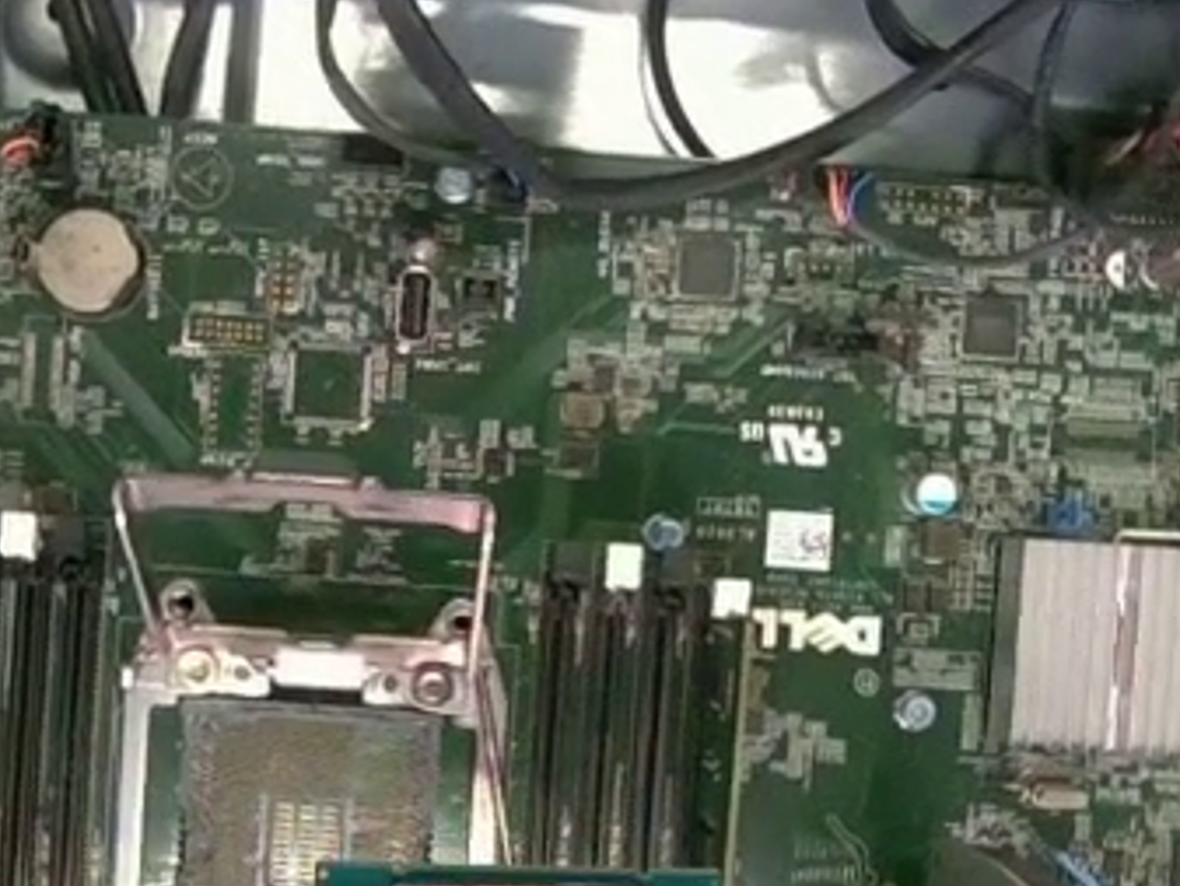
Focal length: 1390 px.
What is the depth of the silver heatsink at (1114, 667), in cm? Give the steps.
True size ≈ 4.1 cm
Edge pixels: (1110, 754), (1121, 544)
Size in the image = sqrt((1121 - 1110)^2 + (754 - 544)^2) = 210 px
Depth = focal length * true size / size in the image = 1390 * 4.1 / 210 = 27.1 cm
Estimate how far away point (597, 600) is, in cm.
26.9
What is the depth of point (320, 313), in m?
0.28
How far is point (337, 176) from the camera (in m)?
0.28
